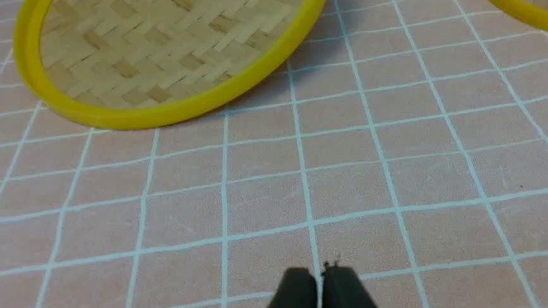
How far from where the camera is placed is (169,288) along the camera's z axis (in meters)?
0.291

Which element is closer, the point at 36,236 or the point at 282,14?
the point at 36,236

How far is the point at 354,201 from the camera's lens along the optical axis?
31.6 cm

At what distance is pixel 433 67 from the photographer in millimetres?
405

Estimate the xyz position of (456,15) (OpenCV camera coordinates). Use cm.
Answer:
(14.6, -11.1, 45.5)

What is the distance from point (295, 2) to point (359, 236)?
19.9cm

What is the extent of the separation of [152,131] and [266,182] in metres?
0.100

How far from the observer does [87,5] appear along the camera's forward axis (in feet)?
1.639

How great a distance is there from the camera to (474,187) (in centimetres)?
31.1

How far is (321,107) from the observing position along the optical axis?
0.389m

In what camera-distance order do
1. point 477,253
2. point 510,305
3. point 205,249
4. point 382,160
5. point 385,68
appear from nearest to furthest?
point 510,305 → point 477,253 → point 205,249 → point 382,160 → point 385,68

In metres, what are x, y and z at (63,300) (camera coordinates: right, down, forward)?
(-0.106, 0.074, 0.295)

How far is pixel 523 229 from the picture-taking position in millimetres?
284

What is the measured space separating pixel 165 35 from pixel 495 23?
259mm

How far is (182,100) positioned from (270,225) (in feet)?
0.404

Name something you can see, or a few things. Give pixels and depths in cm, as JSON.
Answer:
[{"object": "bare pink checked cloth", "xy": [405, 184], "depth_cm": 32.0}]

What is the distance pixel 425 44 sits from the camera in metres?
0.430
